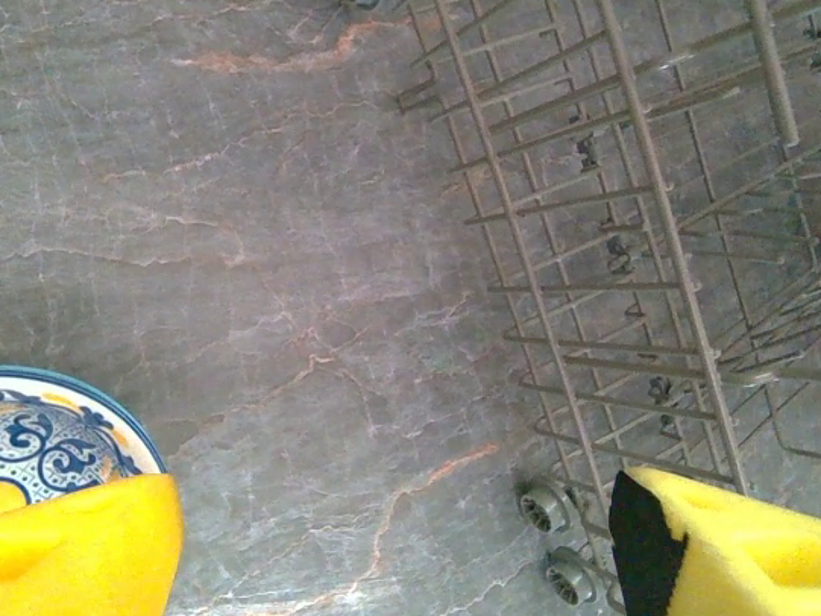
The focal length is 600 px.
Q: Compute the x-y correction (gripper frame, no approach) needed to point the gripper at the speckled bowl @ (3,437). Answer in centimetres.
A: 15.3cm left, 8.4cm down
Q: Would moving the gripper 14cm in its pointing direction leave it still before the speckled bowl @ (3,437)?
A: nope
